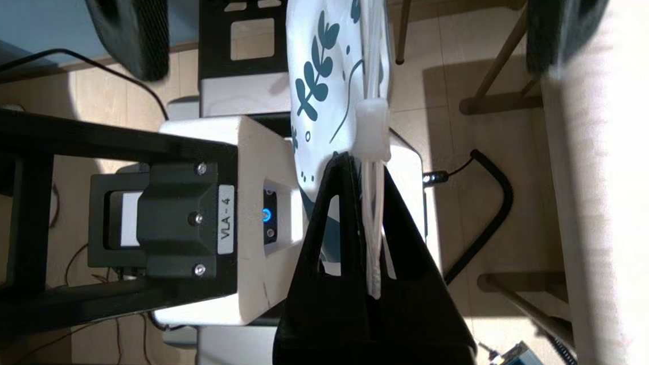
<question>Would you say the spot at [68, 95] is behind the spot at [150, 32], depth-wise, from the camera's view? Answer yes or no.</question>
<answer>yes</answer>
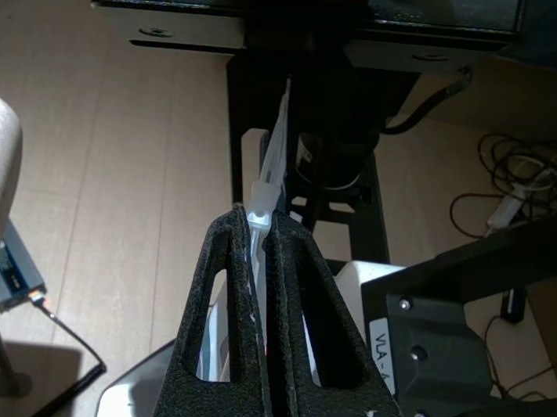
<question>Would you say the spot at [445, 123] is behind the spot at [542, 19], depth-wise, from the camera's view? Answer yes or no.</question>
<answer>yes</answer>
